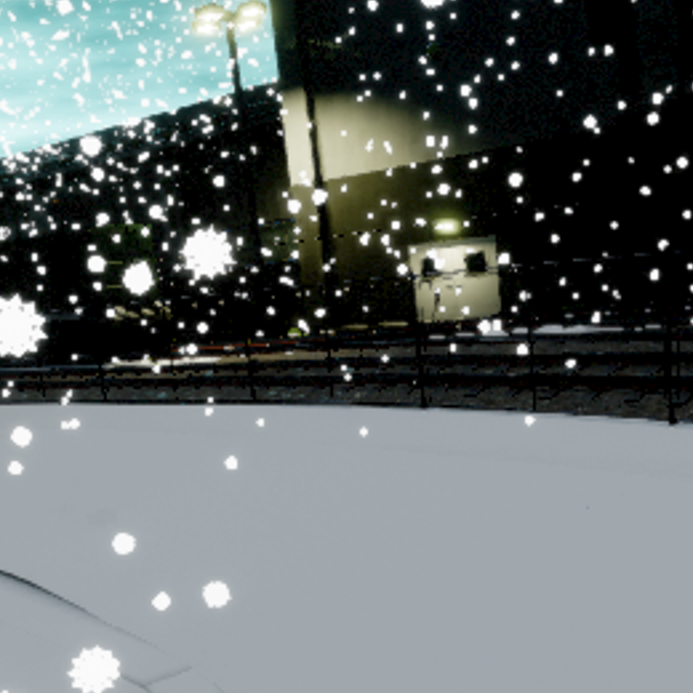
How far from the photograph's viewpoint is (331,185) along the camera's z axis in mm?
29880

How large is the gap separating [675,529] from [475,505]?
1.74m

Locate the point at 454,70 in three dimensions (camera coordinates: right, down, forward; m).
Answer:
(3.12, -8.16, 27.16)

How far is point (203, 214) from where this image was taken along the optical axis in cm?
3508

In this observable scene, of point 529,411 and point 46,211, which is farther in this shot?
point 46,211

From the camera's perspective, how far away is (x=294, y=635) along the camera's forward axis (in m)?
5.37

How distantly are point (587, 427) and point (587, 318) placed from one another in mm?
9968

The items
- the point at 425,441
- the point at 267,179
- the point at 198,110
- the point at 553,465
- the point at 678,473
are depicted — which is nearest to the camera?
the point at 678,473

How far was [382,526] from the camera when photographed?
746 cm

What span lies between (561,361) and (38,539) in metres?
10.2

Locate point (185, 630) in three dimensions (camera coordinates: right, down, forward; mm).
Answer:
(-1114, 1957, 5606)

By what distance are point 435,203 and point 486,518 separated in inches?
847

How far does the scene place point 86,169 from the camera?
47.2 m

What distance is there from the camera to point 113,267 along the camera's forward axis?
25.7m

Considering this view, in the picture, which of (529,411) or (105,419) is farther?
(105,419)

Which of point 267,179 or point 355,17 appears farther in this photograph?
point 267,179

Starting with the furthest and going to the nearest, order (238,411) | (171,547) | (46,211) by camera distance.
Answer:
1. (46,211)
2. (238,411)
3. (171,547)

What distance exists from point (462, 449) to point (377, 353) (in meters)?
10.1

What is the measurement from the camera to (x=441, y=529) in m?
7.23

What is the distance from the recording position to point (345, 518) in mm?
7796

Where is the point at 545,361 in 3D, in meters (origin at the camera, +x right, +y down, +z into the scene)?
(3.49, 0.34, 15.70)

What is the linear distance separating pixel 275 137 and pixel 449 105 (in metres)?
16.5

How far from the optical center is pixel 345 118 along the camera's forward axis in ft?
96.0
